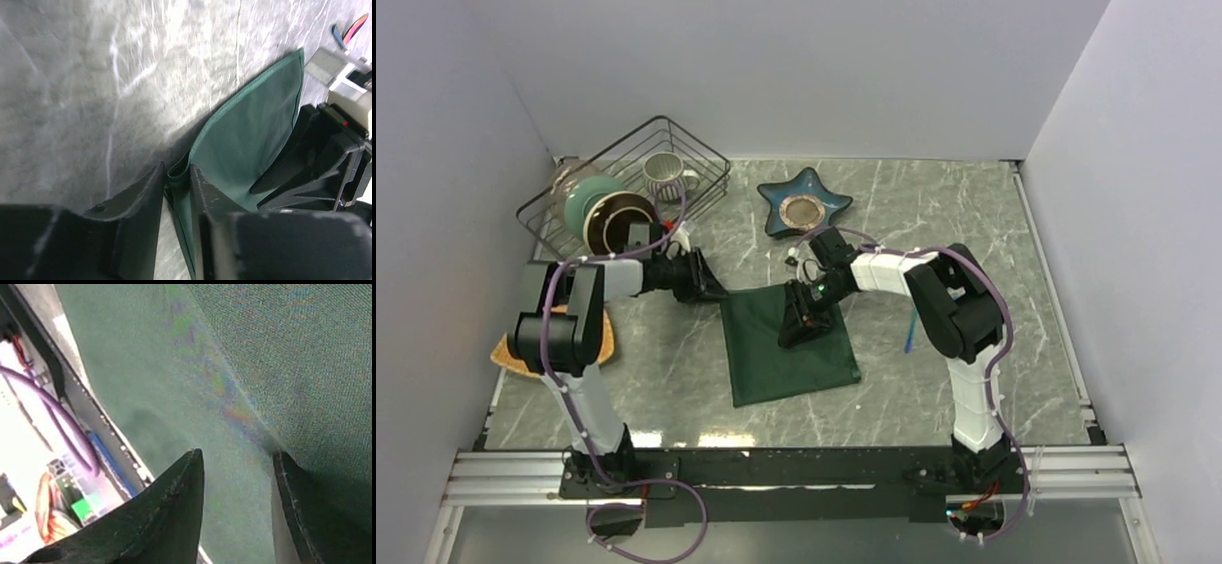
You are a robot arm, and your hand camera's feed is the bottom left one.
Measured from the camera, pixel (x=0, y=525) is 2482 mm away.
Seen from the camera, pixel (x=283, y=451) lies at a depth of 142 mm.
In this photo, of pixel (x=235, y=550) and pixel (x=315, y=496), the one closer to the camera is pixel (x=315, y=496).
Pixel (x=146, y=442) and pixel (x=283, y=451) are 122 mm apart.
The depth of pixel (x=141, y=496) is 109 mm.
Pixel (x=146, y=442) sits 255 mm from the camera.
The range from the camera to pixel (x=190, y=499) is 122 mm.
A string stretched from pixel (x=235, y=550) to pixel (x=141, y=496) would measure 127 mm.
